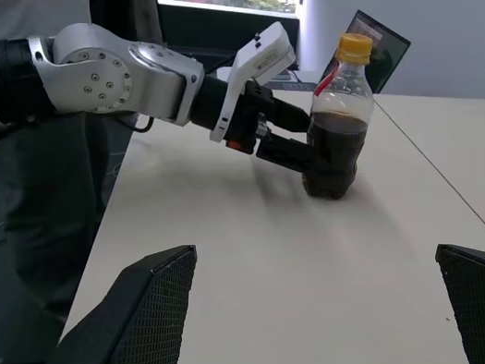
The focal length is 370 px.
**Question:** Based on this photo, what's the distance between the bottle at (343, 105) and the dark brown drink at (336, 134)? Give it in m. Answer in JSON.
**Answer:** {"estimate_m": 0.027}

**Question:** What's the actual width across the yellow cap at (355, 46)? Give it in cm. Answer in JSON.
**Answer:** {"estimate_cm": 2.9}

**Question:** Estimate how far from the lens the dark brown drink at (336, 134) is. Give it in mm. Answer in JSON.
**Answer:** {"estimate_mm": 342}

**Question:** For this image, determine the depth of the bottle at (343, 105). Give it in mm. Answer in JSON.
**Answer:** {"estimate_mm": 328}

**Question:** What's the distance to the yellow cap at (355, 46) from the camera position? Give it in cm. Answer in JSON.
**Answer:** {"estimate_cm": 31.4}

